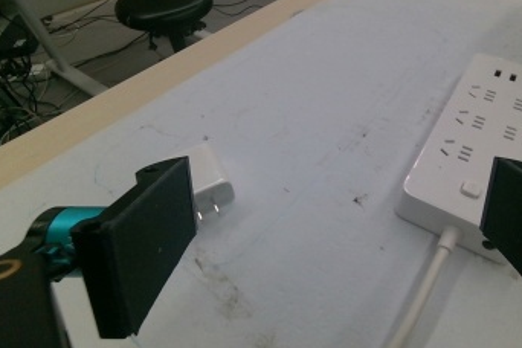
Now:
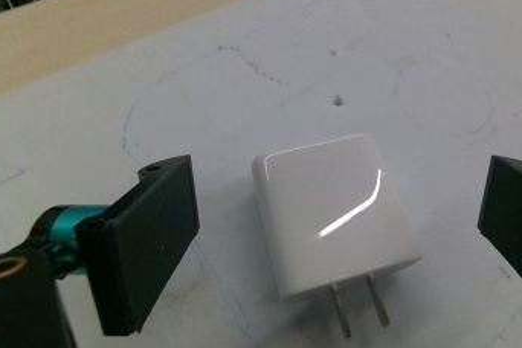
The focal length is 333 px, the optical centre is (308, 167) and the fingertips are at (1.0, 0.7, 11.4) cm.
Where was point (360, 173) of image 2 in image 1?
[204, 161]
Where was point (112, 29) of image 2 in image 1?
[80, 132]
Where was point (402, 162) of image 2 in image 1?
[238, 156]
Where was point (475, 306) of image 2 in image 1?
[270, 205]
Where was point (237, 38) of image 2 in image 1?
[150, 121]
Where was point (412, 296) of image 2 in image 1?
[239, 206]
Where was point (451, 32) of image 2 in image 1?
[267, 92]
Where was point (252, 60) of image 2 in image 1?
[159, 129]
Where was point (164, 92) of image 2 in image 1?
[113, 154]
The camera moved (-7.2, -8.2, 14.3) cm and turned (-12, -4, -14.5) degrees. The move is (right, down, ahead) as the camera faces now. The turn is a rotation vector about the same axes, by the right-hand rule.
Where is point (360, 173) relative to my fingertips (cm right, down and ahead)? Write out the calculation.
Match in image 1: (204, 161)
Lens distortion: small
With the camera's turn undone = (204, 161) rotated by (12, 4, 14.5) degrees = (240, 68)
Disparity in x = 240 - 360 = -120 px
Pixels from centre = 240 - 308 = -68 px
Depth = (focal length * move right - pixels from centre * move ahead) / disparity = (333 * (-7.2) - (-68) * 14.3) / (-120) = (-2397.6 - (-972.4)) / (-120) = -1425.2 / (-120) = 11.9 cm
Right of the camera = (x - centre x) * depth / focal length = (360 - 308) * 11.9 / 333 = 1.9 cm
Down from the camera = (y - centre y) * depth / focal length = (173 - 167) * 11.9 / 333 = 0.2 cm
From the fingertips = (right, down, depth) - fingertips = (1.9, 0.2, 11.9) - (1.0, 0.7, 11.4) = (0.9, -0.5, 0.5) cm
Would closing now pinch that exact spot? maybe
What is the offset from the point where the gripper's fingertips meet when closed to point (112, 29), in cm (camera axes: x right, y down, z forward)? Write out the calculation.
Match in image 1: (80, 132)
Lens distortion: small, but the shift is too small to rely on once the turn is undone
Depth by eye ≈ 18.4 cm
Right of the camera ≈ -11.0 cm
Down from the camera ≈ -7.7 cm
From the fingertips = (right, down, depth) - fingertips = (-11.0, -7.7, 18.4) - (1.0, 0.7, 11.4) = (-12.0, -8.4, 7.0) cm
Would closing now pinch that exact spot? no
